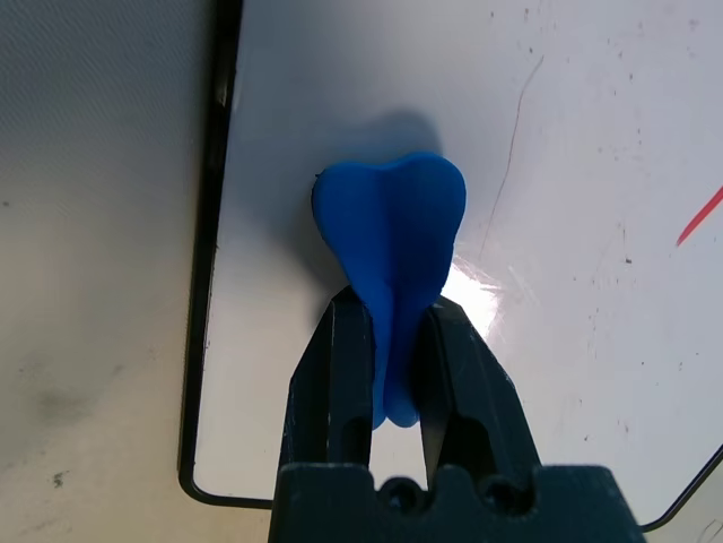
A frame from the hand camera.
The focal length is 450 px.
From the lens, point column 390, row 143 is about 11.9 centimetres away.
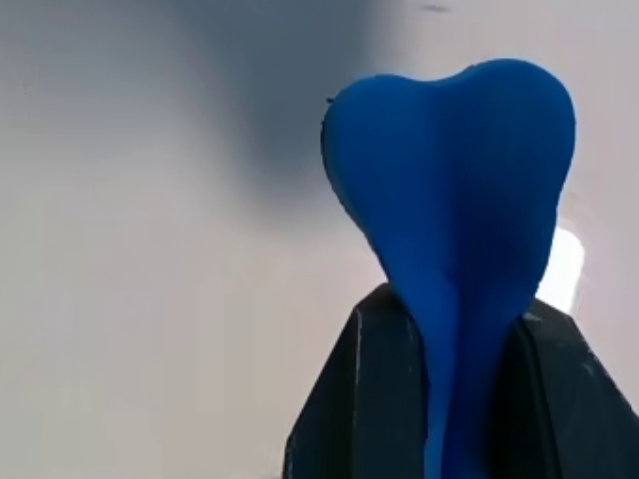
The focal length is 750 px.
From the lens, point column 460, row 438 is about 11.1 centimetres away.
